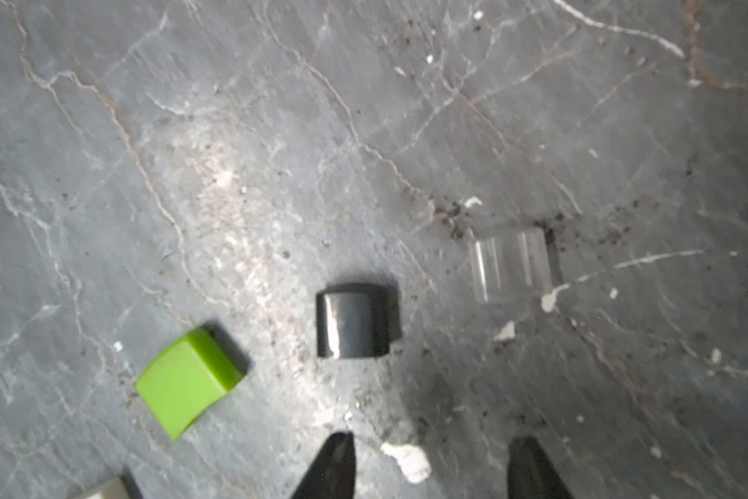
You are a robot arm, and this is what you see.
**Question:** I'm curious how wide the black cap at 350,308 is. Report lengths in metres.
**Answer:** approx. 0.016 metres

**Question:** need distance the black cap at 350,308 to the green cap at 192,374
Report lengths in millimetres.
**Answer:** approx. 41 millimetres

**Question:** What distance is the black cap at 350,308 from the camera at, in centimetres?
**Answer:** approx. 11.1 centimetres

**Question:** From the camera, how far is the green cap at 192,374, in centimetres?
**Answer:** approx. 11.5 centimetres

